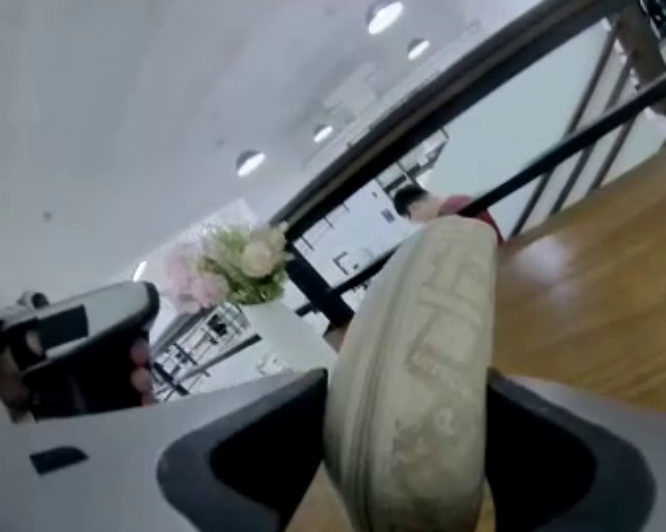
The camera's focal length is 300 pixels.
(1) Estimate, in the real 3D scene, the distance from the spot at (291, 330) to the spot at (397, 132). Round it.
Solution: Roughly 0.4 metres.
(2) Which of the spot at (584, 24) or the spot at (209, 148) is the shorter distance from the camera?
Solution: The spot at (584, 24).
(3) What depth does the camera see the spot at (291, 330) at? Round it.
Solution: Roughly 0.5 metres.
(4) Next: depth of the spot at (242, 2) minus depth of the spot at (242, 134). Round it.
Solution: Roughly -2.7 metres.
